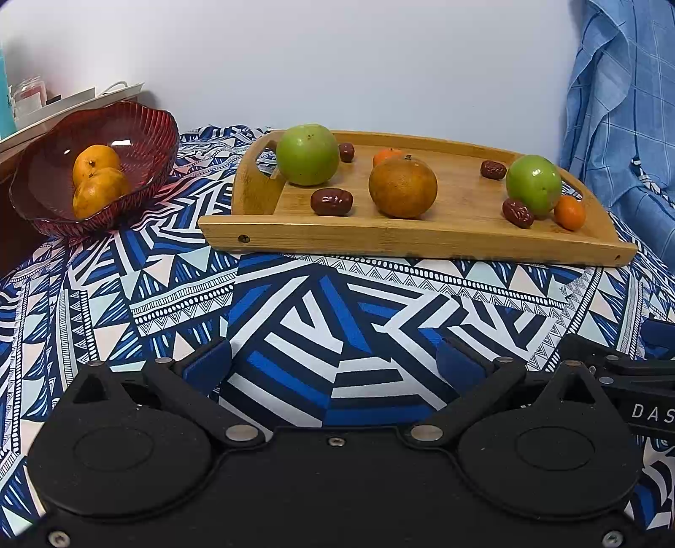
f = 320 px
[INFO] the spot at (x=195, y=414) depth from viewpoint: 6.5 centimeters
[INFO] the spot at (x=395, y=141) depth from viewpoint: 39.5 centimeters
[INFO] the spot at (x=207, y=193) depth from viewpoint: 30.4 centimeters
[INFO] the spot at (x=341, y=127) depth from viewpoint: 59.1 centimeters
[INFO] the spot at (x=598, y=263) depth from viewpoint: 20.9 centimeters
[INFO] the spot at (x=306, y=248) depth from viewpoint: 20.7 centimeters
